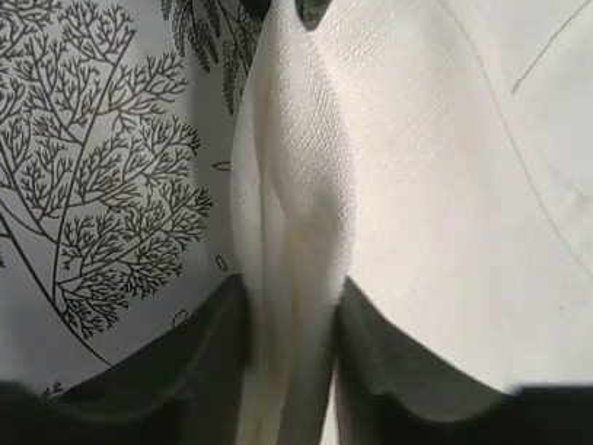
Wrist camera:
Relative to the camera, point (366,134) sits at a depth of 6.3 inches.
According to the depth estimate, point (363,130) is 6.2 inches from the camera.
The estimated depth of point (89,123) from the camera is 5.2 inches.
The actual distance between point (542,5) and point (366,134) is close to 3.2 inches.
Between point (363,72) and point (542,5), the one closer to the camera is point (363,72).
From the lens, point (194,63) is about 5.6 inches away.
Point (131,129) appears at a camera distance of 5.3 inches.
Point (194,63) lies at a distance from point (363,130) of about 1.9 inches.
